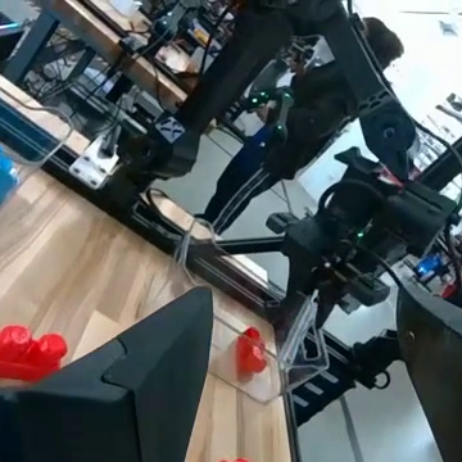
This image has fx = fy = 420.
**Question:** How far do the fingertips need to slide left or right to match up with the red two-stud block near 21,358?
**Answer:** About 230 mm left.

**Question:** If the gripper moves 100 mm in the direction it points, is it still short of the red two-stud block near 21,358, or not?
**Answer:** Yes

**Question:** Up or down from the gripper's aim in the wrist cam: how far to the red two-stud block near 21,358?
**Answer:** Approximately 170 mm down.

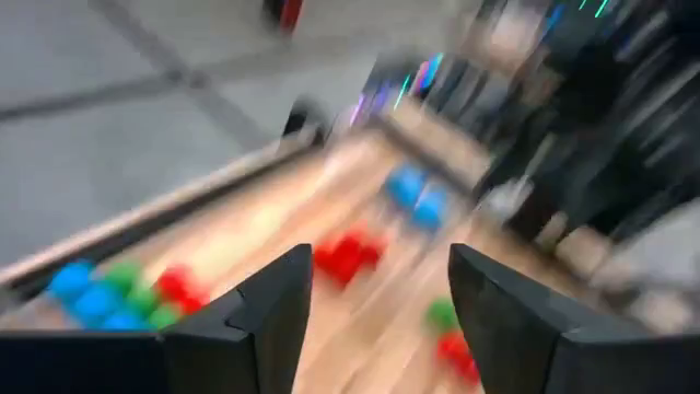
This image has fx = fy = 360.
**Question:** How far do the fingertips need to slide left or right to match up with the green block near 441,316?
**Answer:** About 109 mm right.

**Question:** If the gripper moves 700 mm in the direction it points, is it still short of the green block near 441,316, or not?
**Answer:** No

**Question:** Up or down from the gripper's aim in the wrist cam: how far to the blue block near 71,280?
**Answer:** Approximately 116 mm down.

